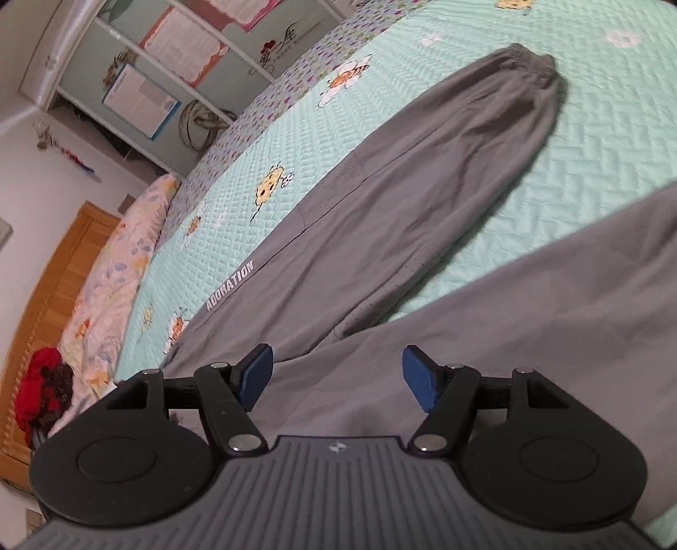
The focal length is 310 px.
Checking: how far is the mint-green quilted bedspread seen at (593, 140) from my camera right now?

18.0 centimetres

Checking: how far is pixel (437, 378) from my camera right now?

9.1 centimetres

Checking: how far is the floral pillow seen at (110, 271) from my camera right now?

112.7 centimetres

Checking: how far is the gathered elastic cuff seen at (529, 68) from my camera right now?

23.0 centimetres

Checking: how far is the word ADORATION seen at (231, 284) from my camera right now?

45.0 centimetres

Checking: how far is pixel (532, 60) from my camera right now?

22.3 centimetres

